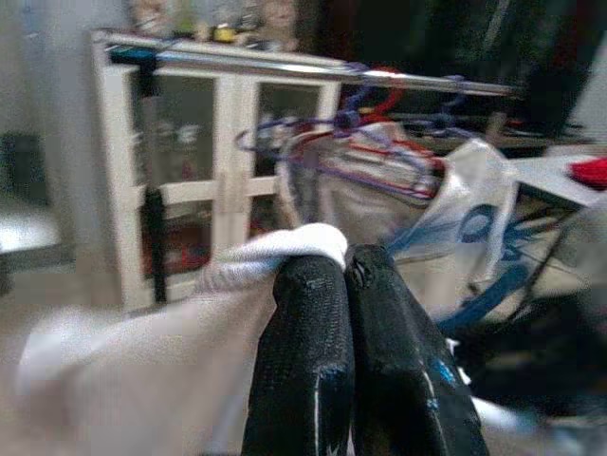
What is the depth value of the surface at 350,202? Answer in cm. 76.5 cm.
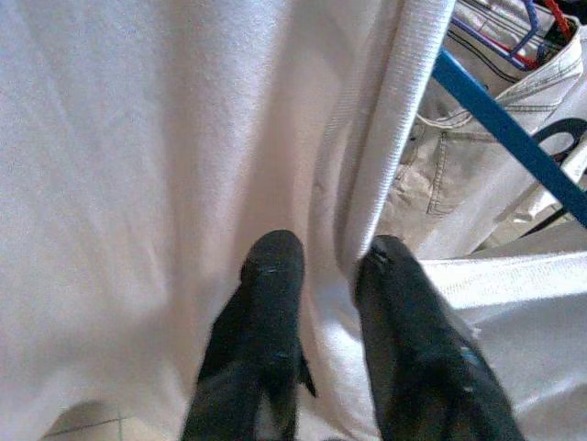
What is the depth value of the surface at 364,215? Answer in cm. 8.3 cm.
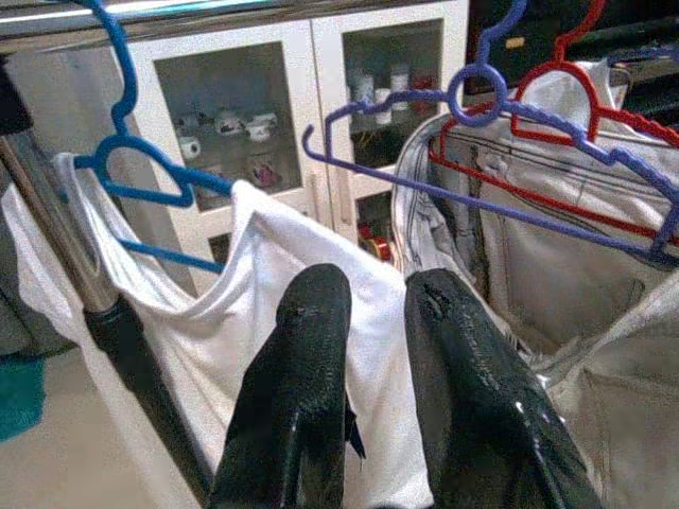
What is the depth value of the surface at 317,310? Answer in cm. 7.6 cm.
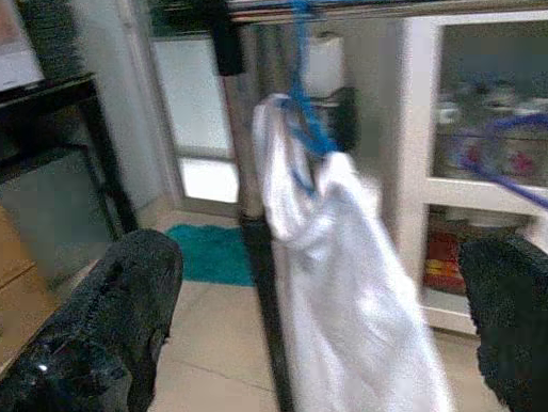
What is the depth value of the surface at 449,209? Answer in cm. 102.3 cm.
